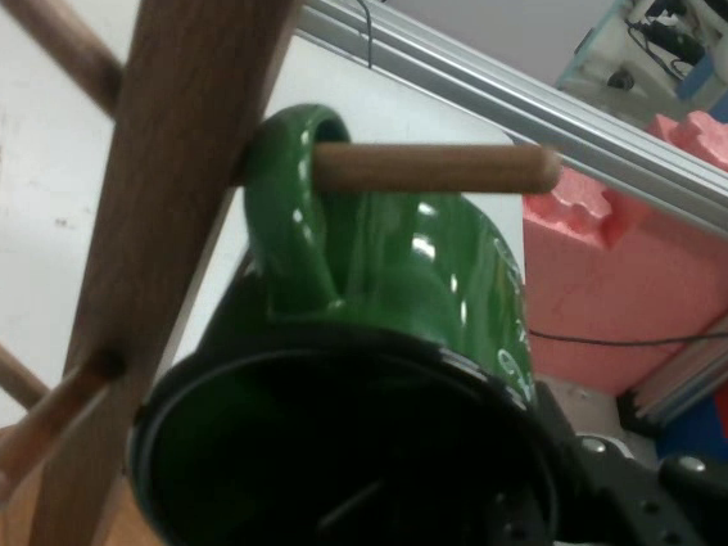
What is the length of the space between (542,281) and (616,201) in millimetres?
167

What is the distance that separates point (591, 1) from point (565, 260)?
37.2cm

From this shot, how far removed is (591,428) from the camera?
53.26 inches

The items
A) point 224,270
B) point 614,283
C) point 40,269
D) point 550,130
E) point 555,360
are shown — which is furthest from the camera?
point 555,360

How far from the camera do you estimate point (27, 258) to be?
452mm

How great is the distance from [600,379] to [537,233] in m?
0.39

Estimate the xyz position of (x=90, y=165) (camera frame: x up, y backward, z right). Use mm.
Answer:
(70, -513, -178)

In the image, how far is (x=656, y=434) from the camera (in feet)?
4.59

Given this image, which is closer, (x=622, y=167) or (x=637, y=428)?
(x=622, y=167)

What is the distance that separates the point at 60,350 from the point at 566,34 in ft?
2.84

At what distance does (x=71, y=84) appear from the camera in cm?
55.2

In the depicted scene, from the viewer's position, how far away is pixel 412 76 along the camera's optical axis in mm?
906

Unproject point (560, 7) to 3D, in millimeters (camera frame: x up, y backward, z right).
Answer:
(357, -1045, 264)

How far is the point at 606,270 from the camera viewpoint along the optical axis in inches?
46.95

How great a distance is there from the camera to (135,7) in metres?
0.64

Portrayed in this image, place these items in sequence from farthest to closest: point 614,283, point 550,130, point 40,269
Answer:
point 614,283, point 550,130, point 40,269

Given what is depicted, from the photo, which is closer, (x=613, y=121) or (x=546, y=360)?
(x=613, y=121)

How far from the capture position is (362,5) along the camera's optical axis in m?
0.88

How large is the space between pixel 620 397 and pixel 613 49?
145.4cm

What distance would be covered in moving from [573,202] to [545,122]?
8.81 inches

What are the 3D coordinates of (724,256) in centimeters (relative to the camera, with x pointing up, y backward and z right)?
(2.5, -115.1, 53.5)

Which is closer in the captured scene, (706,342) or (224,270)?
(224,270)

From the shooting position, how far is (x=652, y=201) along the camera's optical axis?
3.350 ft
